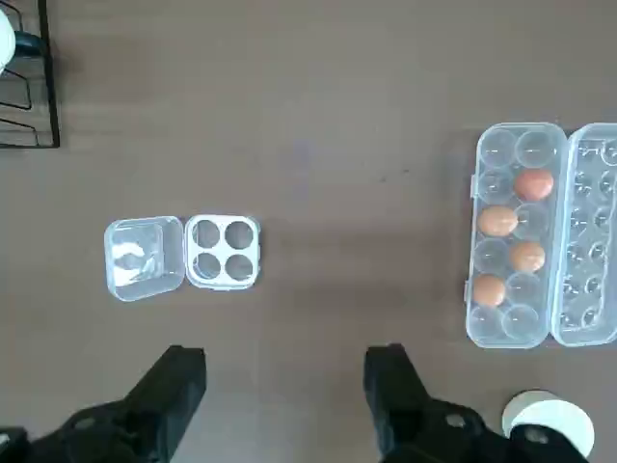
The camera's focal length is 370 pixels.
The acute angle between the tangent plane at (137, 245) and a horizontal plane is 73 deg.
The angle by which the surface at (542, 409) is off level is 5 deg.
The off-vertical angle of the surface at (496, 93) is 90 deg.
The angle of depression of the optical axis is 81 deg.
